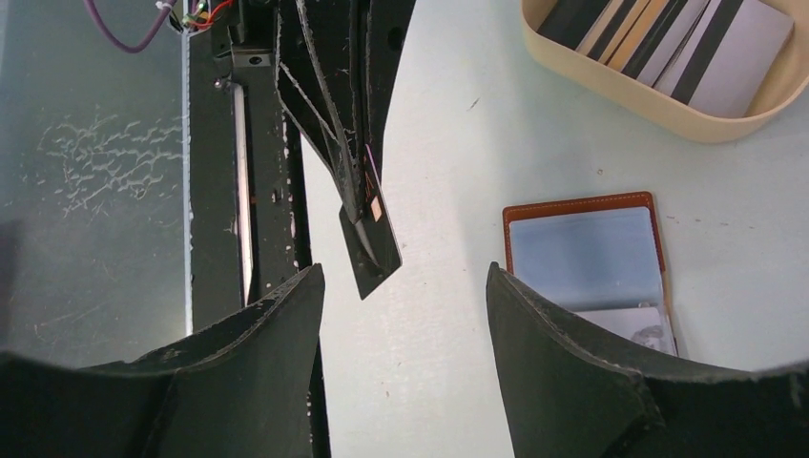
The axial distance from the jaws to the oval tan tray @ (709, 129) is 0.131 meters.
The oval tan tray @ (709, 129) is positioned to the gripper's right.
